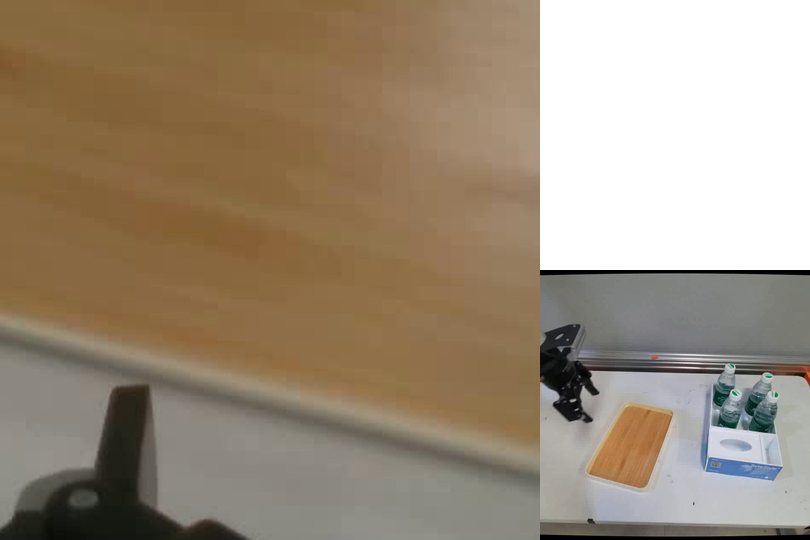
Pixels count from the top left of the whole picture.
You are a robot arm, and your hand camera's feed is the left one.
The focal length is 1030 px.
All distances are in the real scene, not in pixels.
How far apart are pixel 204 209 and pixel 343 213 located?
0.049 meters

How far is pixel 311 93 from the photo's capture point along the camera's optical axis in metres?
0.371

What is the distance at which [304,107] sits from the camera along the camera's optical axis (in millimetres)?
371

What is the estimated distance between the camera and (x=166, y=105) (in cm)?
37.1

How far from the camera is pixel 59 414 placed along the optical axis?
363mm

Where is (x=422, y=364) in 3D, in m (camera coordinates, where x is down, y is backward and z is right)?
(0.032, -0.365, 0.052)

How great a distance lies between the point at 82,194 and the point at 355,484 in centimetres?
13.9

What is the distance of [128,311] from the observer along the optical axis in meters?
0.367

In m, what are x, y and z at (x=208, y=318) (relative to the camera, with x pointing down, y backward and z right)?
(0.017, -0.367, -0.022)

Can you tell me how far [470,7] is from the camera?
0.372 metres

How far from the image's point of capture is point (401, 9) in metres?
0.372

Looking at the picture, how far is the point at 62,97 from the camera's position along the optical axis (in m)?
0.371

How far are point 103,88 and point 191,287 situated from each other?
0.079 metres

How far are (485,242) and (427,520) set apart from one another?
9.7cm
